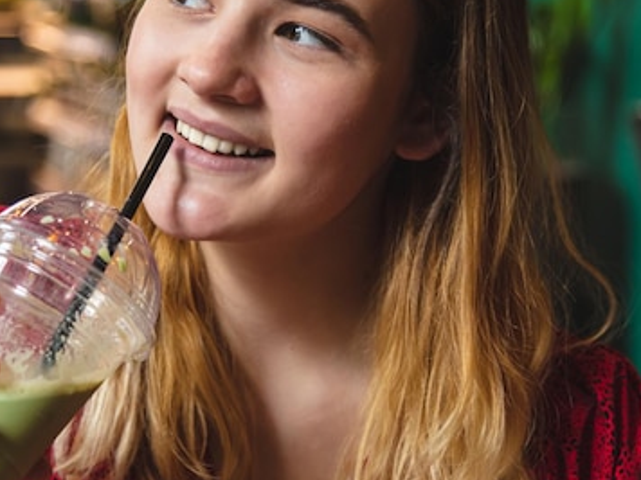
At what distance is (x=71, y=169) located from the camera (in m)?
5.70

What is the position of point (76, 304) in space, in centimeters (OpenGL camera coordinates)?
(-18, -5, -120)

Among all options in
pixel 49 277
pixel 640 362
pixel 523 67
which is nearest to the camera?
pixel 49 277

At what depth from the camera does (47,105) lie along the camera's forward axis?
707cm

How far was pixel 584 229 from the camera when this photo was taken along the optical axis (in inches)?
179

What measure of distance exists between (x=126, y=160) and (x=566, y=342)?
53cm

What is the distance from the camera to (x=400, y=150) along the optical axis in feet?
5.62

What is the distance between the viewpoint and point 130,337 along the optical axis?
1.24 metres

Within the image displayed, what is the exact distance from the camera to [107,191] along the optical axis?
1.79 m

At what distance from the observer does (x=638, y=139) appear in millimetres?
3790

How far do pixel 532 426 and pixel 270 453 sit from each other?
28cm

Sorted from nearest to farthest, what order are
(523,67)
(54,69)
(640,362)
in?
(523,67)
(640,362)
(54,69)

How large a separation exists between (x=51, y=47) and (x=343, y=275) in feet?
19.2

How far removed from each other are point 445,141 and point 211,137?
1.21 feet

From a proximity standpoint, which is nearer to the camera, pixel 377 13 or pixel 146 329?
pixel 146 329

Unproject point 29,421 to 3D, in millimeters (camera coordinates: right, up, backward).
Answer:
(-215, -135, -1186)

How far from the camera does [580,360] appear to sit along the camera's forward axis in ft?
5.84

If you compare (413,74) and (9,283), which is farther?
(413,74)

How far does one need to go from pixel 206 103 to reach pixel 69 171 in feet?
14.4

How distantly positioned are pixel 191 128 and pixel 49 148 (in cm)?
557

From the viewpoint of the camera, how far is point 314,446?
1730 millimetres

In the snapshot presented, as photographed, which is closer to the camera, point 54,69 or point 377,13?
point 377,13

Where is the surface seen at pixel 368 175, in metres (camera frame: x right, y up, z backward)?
(0.05, 0.06, -1.61)
